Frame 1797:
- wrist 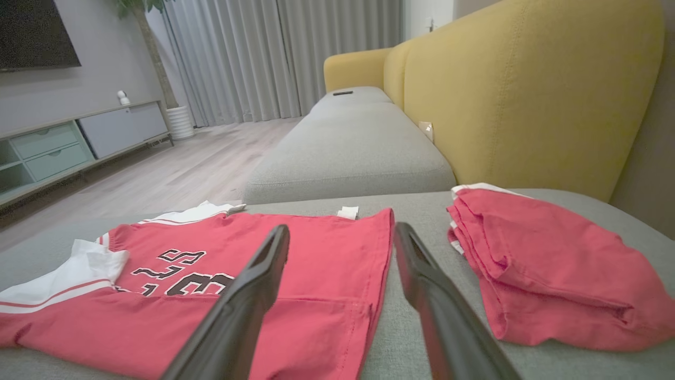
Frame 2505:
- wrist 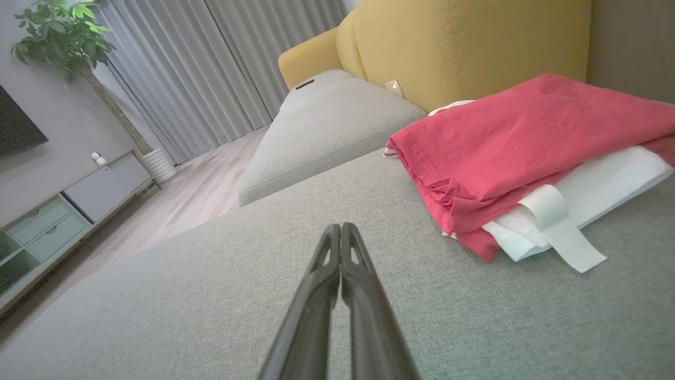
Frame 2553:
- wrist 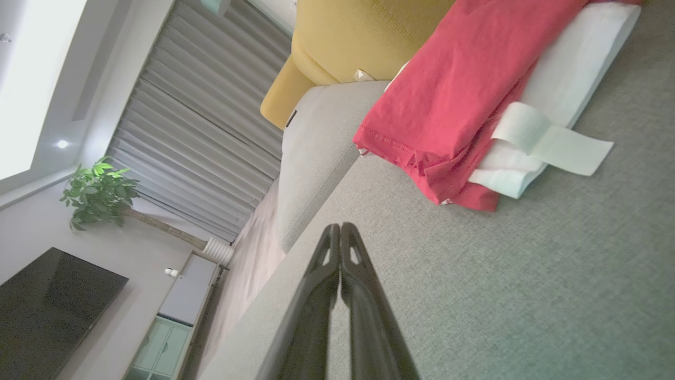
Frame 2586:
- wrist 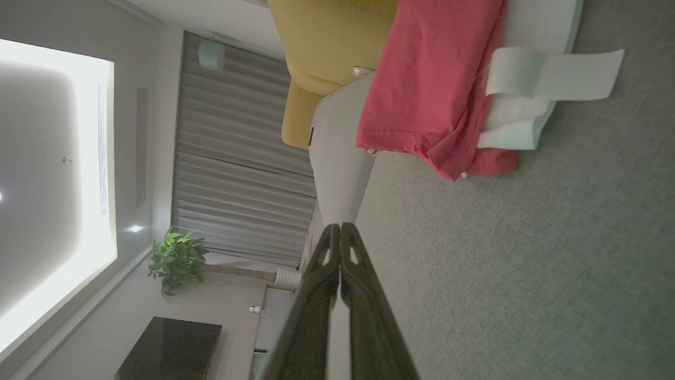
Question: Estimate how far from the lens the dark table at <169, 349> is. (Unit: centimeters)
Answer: 244.0

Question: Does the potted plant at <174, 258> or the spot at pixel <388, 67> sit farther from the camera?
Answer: potted plant at <174, 258>

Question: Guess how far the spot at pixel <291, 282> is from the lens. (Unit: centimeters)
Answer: 352.8

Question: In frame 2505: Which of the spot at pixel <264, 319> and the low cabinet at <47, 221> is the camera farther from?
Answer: low cabinet at <47, 221>

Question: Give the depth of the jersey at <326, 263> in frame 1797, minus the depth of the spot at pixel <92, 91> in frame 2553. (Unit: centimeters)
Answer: -267.1

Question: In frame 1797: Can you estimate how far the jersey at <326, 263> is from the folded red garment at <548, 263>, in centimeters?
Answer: 20.1

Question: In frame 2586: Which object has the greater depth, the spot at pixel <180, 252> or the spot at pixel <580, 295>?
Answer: spot at pixel <180, 252>

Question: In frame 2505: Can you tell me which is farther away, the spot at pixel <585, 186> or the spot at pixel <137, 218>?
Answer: spot at pixel <137, 218>

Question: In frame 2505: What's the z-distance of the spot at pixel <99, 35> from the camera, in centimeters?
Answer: 251.7

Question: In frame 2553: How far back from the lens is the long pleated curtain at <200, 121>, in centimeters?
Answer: 342.4

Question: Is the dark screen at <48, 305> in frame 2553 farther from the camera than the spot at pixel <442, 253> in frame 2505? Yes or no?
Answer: yes

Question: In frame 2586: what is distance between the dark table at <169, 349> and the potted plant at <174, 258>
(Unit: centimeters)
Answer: 107.4

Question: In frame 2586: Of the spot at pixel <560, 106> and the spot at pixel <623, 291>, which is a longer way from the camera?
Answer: spot at pixel <560, 106>

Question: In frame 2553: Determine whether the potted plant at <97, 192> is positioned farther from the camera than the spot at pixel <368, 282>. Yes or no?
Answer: yes

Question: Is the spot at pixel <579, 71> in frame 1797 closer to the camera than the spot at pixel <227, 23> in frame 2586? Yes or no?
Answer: yes

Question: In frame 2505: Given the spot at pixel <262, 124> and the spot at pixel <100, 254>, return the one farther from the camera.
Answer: spot at pixel <262, 124>

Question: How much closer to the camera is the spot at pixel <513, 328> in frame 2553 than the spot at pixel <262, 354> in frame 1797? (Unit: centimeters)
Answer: 6.0

